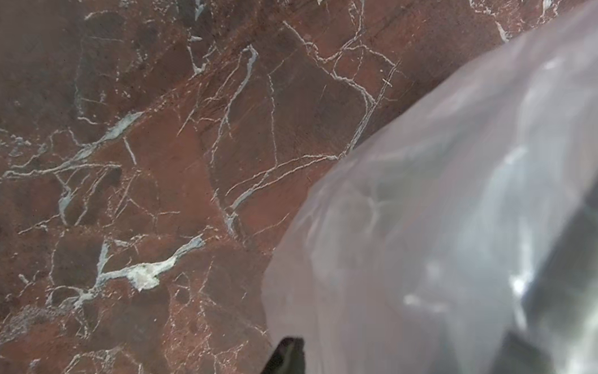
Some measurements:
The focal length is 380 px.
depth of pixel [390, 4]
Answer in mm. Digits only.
281
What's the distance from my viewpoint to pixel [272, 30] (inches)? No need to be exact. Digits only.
12
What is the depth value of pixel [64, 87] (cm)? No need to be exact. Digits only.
32
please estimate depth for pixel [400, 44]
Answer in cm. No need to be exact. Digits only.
29
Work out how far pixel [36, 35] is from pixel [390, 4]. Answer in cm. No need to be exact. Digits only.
27
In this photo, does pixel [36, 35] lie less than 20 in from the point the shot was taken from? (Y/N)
Y.
